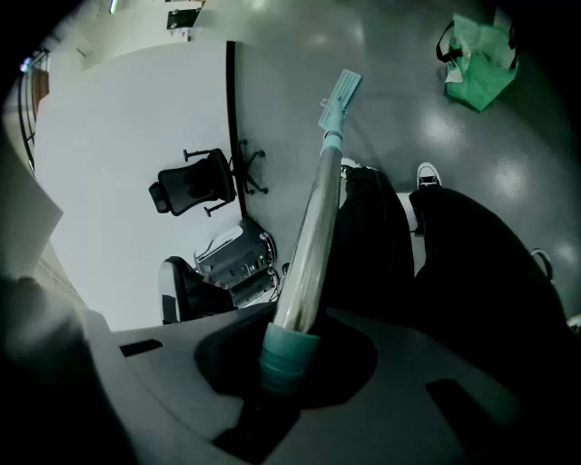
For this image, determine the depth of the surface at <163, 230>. 4.6 feet
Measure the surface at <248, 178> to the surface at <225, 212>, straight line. 2.7 feet
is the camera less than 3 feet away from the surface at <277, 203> no
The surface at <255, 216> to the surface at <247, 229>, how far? 0.8 feet
